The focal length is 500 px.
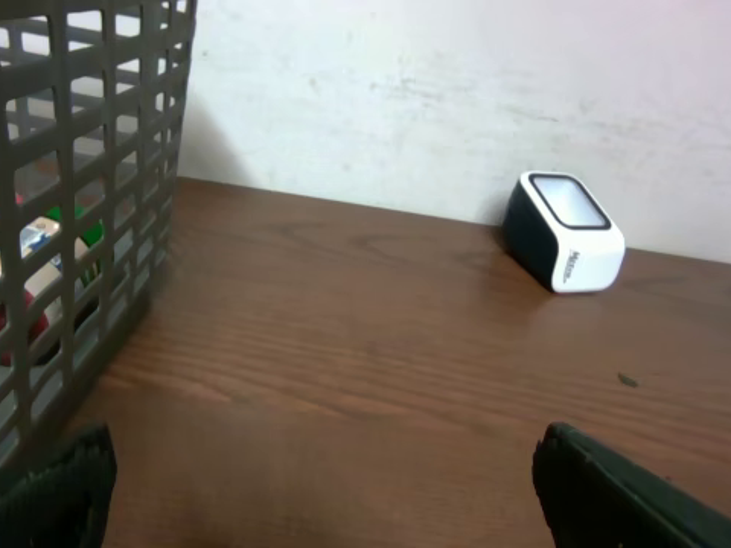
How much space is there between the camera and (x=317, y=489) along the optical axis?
0.272 metres

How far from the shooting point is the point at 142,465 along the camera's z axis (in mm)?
259

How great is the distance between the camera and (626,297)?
54.7 centimetres

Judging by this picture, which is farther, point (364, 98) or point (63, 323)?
point (364, 98)

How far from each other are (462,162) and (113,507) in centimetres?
50.4

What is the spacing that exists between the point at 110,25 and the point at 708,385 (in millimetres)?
502

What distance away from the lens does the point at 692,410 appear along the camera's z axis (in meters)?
0.405

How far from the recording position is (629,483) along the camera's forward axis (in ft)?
0.238

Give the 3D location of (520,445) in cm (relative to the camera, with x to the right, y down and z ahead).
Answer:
(10.1, 11.3, 33.4)

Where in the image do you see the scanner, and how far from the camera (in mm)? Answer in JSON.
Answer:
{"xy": [567, 230], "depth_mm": 502}

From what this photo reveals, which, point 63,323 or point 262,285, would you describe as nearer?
point 63,323

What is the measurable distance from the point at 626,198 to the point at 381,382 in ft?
1.473

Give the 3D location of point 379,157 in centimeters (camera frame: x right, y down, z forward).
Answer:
(1.6, -13.9, 59.4)

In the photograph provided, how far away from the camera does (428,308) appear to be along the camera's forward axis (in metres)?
0.454

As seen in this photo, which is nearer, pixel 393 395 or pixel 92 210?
pixel 92 210

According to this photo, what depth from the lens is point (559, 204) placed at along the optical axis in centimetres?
52.8

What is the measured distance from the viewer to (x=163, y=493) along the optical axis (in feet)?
0.816

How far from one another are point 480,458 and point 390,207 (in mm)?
373
